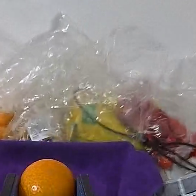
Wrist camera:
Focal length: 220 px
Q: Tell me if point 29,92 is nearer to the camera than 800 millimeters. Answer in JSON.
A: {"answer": true}
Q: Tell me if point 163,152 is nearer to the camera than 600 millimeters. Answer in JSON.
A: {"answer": true}
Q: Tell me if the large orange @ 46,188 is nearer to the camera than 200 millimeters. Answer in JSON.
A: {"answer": true}
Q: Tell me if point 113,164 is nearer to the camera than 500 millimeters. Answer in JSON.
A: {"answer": true}
